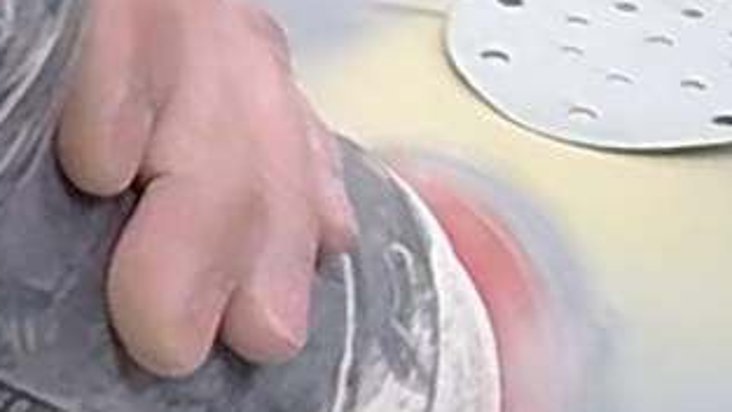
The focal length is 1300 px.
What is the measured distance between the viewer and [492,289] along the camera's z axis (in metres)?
0.252

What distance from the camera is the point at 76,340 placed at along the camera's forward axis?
0.174 m

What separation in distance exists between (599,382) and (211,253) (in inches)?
3.84

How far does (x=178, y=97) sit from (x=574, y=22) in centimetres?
31.4

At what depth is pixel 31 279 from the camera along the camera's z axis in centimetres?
16.7

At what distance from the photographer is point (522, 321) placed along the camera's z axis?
248 millimetres

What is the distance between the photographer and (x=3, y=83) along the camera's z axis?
0.138m

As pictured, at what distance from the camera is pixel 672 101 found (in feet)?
1.375

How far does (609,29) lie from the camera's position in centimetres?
46.6

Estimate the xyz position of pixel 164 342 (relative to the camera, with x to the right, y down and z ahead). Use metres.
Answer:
(-0.026, 0.018, 0.176)

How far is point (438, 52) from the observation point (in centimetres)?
44.8

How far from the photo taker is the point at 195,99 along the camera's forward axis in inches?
7.01

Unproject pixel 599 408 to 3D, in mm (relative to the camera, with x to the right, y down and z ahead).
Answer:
(43, 37, 240)

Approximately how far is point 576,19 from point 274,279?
1.004 ft

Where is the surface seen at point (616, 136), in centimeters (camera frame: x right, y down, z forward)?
(7.7, -2.1, 39.6)
